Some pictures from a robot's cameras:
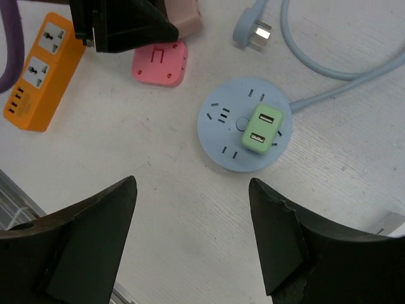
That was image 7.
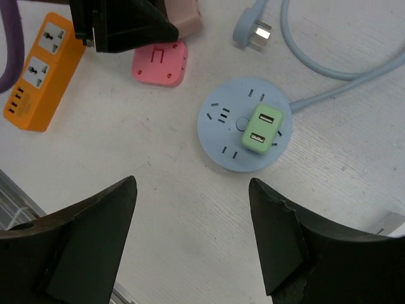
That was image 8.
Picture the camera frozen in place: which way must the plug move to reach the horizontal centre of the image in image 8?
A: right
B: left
B

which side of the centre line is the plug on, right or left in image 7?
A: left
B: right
B

